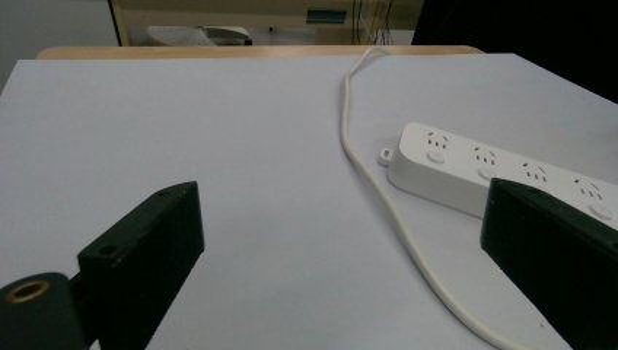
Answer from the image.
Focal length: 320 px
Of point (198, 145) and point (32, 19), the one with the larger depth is point (32, 19).
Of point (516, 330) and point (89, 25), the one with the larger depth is point (89, 25).
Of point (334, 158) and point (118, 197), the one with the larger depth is point (334, 158).
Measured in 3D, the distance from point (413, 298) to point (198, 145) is 20.5 centimetres.
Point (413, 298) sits 19.2 centimetres from the camera.
